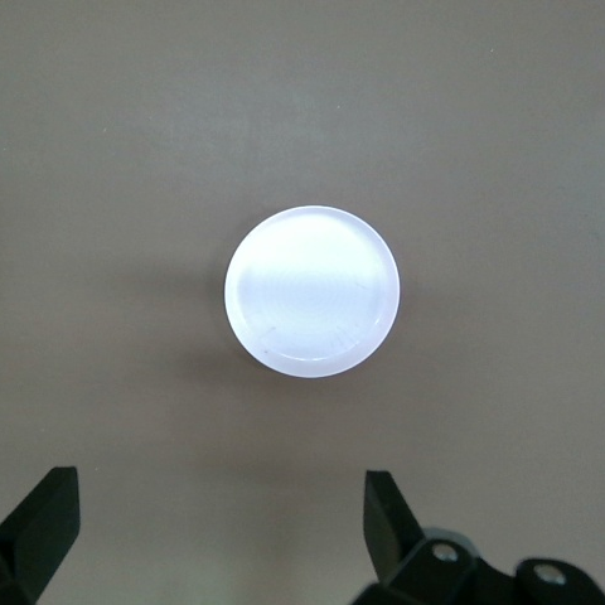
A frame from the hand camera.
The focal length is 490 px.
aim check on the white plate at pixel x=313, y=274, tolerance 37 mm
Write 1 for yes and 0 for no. 0
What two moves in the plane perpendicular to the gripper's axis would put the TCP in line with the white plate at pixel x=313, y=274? 72 mm to the right; 50 mm up
